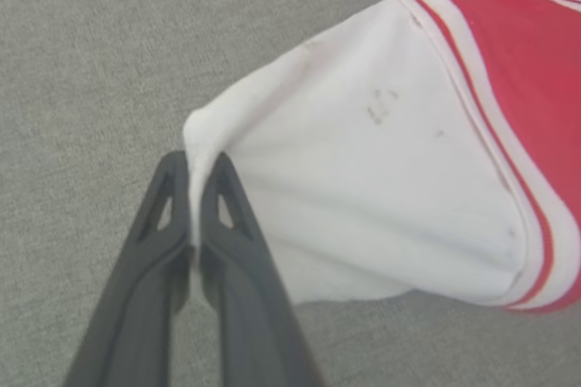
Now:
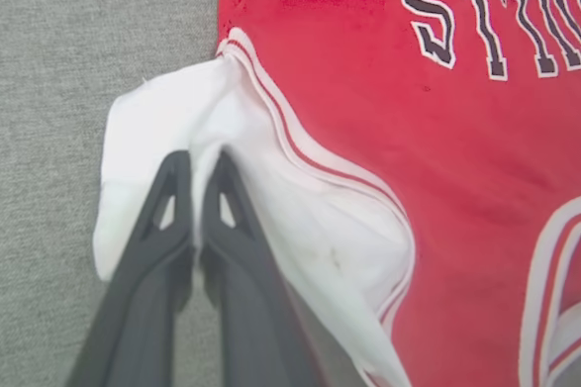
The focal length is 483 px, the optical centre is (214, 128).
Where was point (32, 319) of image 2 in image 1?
out of view
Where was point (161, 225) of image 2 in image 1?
on the gripper
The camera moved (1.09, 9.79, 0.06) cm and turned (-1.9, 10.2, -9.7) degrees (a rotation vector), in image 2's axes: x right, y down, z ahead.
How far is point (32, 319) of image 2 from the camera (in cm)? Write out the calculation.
Same point in image 1: out of view, so can't triangulate
Estimated depth ≈ 14.9 cm
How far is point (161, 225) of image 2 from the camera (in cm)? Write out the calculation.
Same point in image 1: it moves with the camera, so can't triangulate
Estimated depth ≈ 8.2 cm
